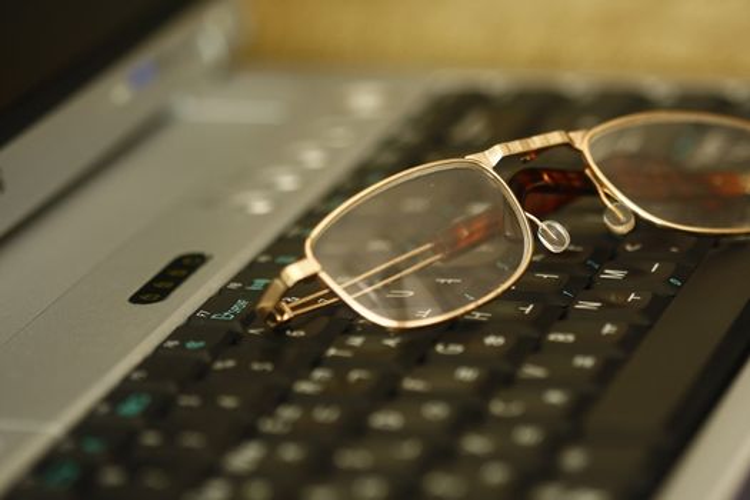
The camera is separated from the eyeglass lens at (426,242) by 42.1 cm.
